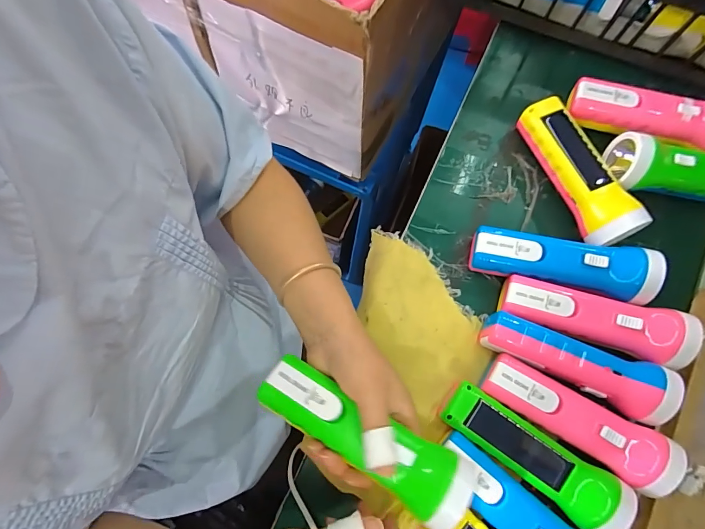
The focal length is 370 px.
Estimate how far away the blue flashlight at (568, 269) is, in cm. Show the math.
Edge pixels: (471, 241), (665, 280)
Actual size ≈ 19.1 cm
Size in pixels = √((665 - 471)² + (280 - 241)²) = 198 px
Distance = focal length · actual size / size in pixels = 370 · 19.1 / 198 = 35.7 cm
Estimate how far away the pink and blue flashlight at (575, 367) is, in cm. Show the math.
Edge pixels: (480, 336), (681, 406)
Actual size ≈ 19.3 cm
Size in pixels = √((681 - 480)² + (406 - 336)²) = 213 px
Distance = focal length · actual size / size in pixels = 370 · 19.3 / 213 = 33.5 cm
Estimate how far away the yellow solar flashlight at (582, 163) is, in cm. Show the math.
Edge pixels: (537, 101), (623, 240)
Actual size ≈ 16.5 cm
Size in pixels = √((623 - 537)² + (240 - 101)²) = 163 px
Distance = focal length · actual size / size in pixels = 370 · 16.5 / 163 = 37.5 cm
